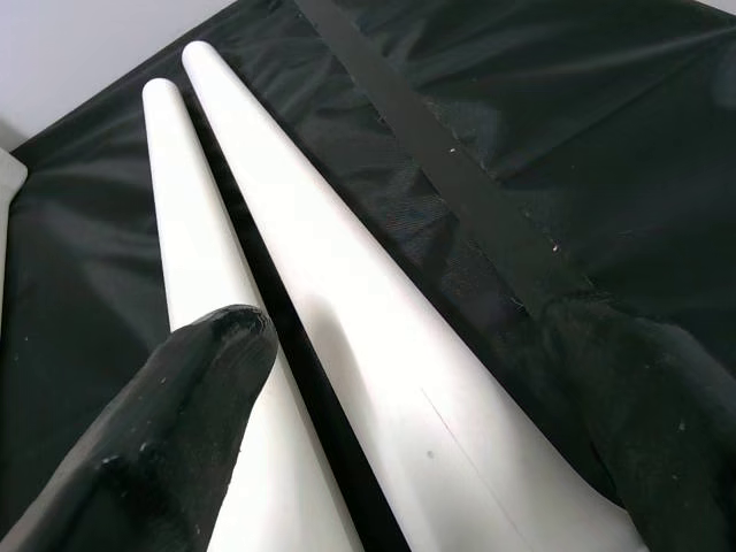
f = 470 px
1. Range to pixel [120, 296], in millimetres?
The camera is 203 mm from pixel [120, 296].
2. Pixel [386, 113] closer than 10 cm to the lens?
No
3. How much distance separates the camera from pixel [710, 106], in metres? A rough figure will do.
It's 0.14 m away.
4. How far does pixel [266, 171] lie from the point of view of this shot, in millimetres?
Roughly 200 mm from the viewpoint.
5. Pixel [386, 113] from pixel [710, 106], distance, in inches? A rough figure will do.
About 4 in, straight-line.
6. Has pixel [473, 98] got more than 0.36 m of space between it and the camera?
No
